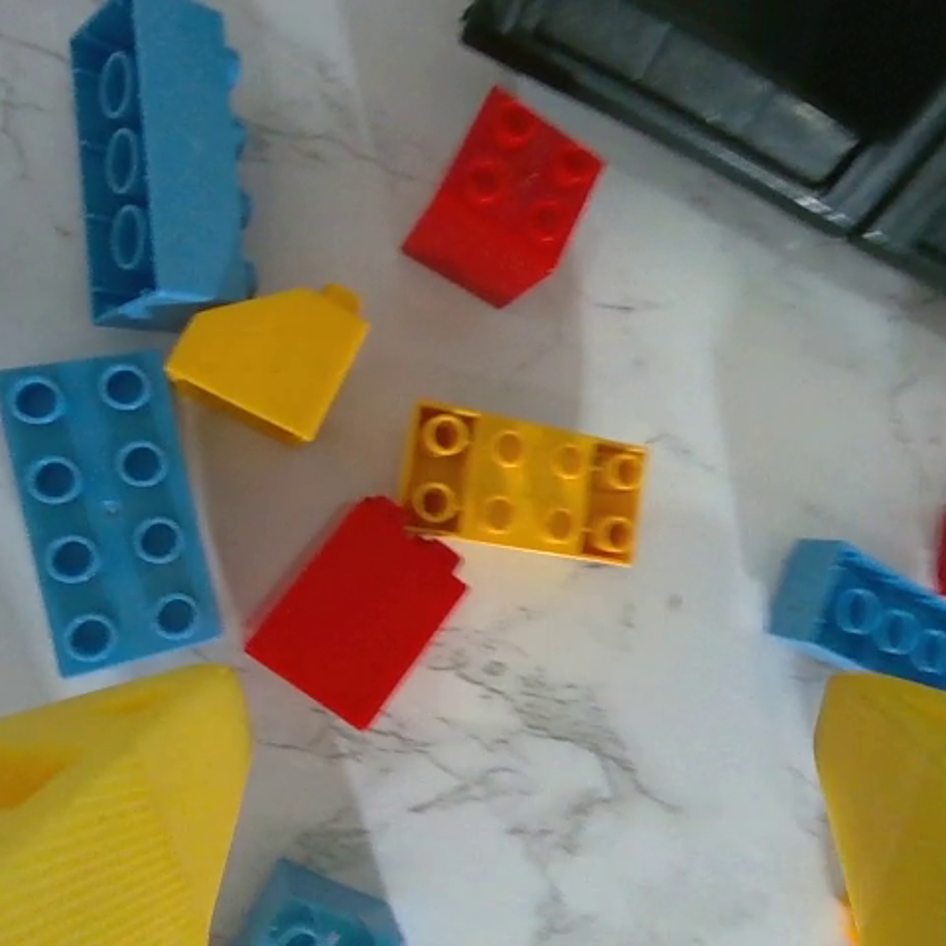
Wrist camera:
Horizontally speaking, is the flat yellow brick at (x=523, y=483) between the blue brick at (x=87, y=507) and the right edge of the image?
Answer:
Yes.
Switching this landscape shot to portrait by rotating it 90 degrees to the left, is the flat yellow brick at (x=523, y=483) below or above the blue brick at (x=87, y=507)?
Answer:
Above.
